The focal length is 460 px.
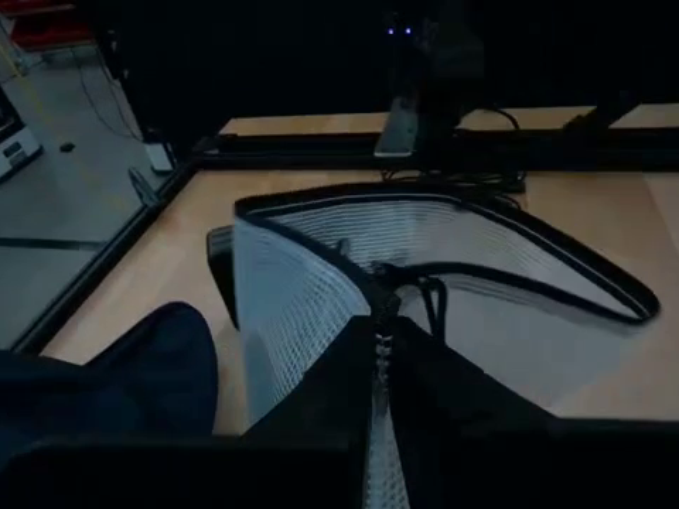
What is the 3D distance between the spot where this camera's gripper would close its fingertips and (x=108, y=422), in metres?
0.241

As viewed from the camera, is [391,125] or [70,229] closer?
[391,125]

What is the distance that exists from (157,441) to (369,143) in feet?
2.194

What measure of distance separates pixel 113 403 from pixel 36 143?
12.416ft

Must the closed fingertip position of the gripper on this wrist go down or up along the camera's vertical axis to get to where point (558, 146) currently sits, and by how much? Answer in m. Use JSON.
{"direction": "up", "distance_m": 0.157}

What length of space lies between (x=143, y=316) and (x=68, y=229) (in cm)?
233.1

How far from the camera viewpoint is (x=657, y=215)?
492mm

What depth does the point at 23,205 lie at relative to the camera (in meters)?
2.744

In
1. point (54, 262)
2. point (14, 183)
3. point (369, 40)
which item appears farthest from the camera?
point (14, 183)

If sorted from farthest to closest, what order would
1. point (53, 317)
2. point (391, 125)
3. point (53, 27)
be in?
point (53, 27) > point (391, 125) > point (53, 317)

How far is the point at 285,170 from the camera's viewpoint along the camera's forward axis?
0.683 metres

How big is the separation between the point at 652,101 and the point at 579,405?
58.4cm

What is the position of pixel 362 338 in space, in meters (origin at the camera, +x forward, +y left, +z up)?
(0.089, -0.004, -0.016)

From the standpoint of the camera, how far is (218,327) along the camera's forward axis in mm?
460

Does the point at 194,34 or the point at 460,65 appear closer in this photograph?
the point at 460,65

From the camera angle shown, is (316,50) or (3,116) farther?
(3,116)

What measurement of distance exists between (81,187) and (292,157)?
264.3 centimetres

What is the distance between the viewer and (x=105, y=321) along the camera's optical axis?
19.27 inches

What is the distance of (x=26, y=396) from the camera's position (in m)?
0.266

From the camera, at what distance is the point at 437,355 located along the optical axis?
3.19 inches

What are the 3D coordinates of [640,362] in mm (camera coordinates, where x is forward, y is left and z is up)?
(366, -239, -86)

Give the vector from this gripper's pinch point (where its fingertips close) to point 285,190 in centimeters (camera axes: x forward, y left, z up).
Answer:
(53.1, 8.4, 11.0)

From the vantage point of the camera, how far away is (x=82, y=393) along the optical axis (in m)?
0.283

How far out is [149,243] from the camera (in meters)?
0.589

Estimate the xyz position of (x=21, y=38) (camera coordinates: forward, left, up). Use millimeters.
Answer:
(3914, 2782, 1891)

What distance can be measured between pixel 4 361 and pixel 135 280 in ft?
0.854

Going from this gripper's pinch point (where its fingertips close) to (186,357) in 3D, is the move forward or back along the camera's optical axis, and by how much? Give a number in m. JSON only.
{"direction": "forward", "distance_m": 0.281}
